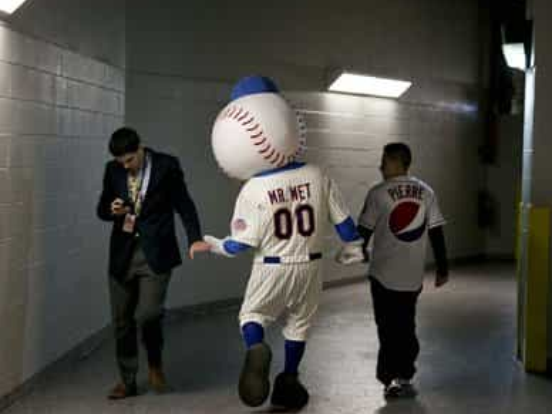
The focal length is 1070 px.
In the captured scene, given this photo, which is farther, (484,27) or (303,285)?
(484,27)

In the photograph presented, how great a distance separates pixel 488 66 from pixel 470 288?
4389 mm

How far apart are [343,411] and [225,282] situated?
3852 millimetres

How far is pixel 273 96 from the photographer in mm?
5507

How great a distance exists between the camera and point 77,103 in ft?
22.7

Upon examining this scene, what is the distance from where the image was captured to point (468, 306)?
9.98m

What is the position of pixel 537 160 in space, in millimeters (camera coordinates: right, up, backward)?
(1664, 300, -6843)

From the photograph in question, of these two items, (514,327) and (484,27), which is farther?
(484,27)

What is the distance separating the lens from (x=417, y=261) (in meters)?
6.13

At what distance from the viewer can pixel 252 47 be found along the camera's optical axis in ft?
31.5

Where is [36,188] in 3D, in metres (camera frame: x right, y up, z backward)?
(-1.35, 0.10, -6.01)

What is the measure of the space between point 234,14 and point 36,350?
4273mm

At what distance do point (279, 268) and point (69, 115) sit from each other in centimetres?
201

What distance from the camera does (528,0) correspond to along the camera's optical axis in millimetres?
7175

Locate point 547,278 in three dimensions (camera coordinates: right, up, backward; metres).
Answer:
(1.70, -0.45, -6.75)

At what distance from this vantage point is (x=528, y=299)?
6.76m

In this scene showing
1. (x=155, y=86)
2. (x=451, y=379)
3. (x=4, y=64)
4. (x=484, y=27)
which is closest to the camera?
(x=4, y=64)

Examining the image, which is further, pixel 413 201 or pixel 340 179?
pixel 340 179

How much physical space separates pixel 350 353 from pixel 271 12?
371cm

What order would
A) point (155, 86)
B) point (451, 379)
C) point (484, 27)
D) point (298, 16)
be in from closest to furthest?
1. point (451, 379)
2. point (155, 86)
3. point (298, 16)
4. point (484, 27)

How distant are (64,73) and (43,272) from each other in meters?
1.26

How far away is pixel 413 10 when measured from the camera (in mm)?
12477

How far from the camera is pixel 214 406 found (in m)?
5.79
